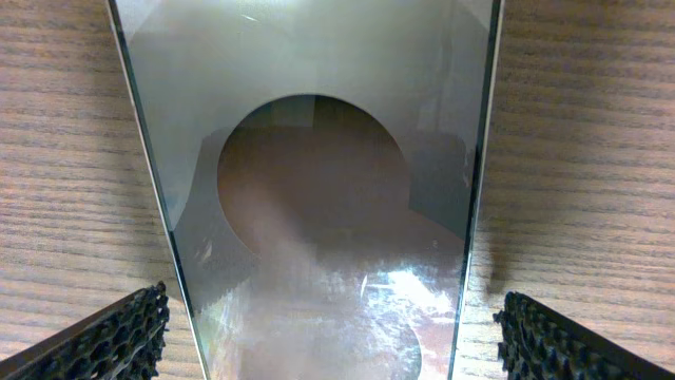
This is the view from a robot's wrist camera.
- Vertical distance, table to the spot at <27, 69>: 0 millimeters.
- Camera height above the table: 83 millimeters.
